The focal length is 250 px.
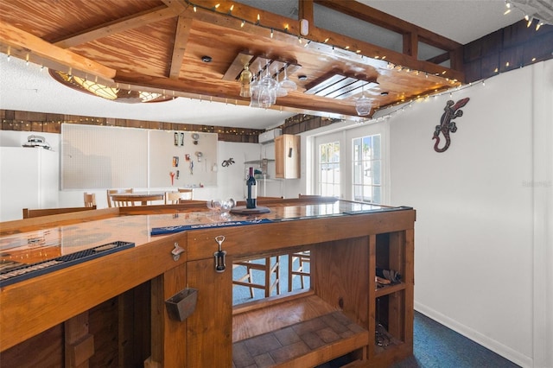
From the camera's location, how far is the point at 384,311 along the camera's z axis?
176cm

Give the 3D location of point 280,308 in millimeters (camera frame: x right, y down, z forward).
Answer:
(26, 840, 1673)

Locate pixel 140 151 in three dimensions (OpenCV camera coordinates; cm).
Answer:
(-270, -64, 493)

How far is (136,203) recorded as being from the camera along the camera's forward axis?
4.44 meters

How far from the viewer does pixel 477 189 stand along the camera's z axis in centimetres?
206

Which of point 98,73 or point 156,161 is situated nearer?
point 98,73

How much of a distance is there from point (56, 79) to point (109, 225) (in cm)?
263

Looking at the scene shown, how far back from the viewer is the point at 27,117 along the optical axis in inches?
166

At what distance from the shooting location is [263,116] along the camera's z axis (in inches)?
181

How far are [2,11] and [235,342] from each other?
206cm

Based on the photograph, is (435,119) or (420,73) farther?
(435,119)

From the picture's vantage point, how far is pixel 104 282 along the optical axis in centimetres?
65

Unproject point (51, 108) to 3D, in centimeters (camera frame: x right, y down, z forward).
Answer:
(-364, -122, 402)

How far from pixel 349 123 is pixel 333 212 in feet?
7.34

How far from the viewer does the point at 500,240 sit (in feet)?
6.28

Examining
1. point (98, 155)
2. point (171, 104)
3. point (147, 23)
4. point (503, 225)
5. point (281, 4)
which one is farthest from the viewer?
point (98, 155)

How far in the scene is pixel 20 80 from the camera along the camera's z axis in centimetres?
284

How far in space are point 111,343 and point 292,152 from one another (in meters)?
3.77

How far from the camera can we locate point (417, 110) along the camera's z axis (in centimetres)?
250

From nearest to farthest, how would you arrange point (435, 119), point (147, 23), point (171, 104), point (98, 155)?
point (147, 23) → point (435, 119) → point (171, 104) → point (98, 155)

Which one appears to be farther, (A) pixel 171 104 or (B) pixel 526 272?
(A) pixel 171 104

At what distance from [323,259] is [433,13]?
1859 millimetres

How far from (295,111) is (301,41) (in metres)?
1.34
